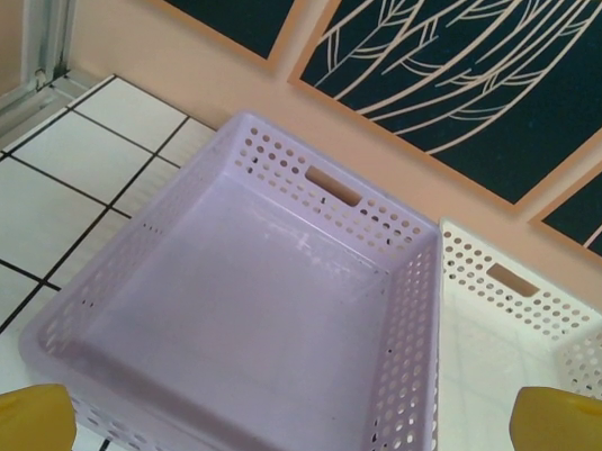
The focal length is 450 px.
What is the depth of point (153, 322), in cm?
35.5
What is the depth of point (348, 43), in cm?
47.0
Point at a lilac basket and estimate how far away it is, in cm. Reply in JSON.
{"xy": [246, 339], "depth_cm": 38.4}
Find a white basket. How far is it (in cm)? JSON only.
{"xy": [509, 337], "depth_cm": 55.6}
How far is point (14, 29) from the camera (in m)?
0.466
